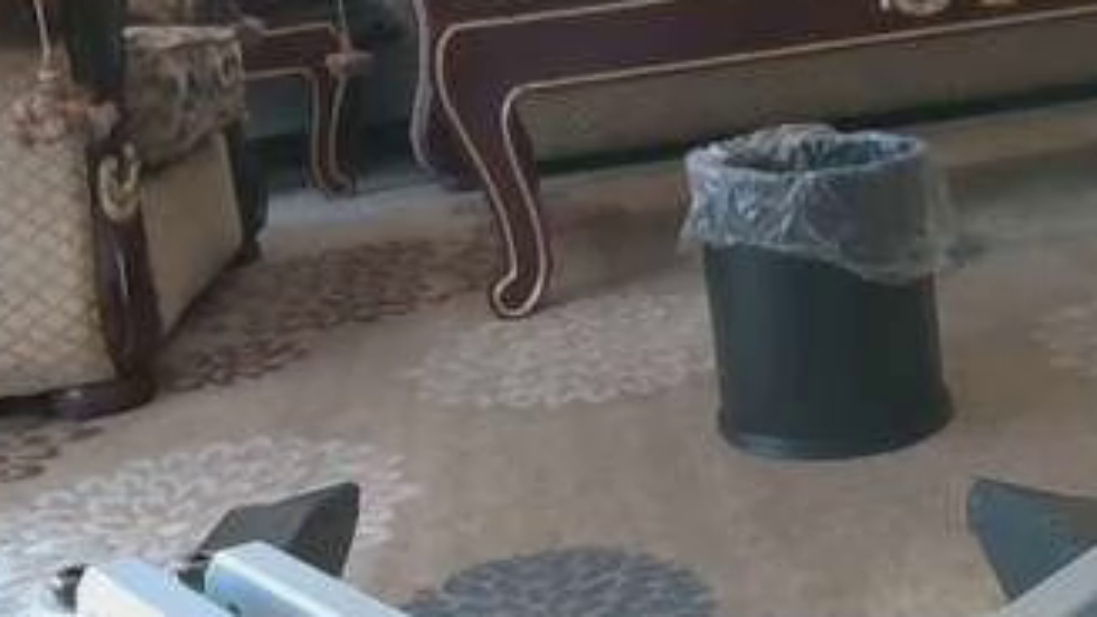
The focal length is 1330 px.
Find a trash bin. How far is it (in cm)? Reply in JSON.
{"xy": [820, 222], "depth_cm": 114.0}
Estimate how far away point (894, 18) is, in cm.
178.5
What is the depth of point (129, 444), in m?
1.484
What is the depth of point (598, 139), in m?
2.950
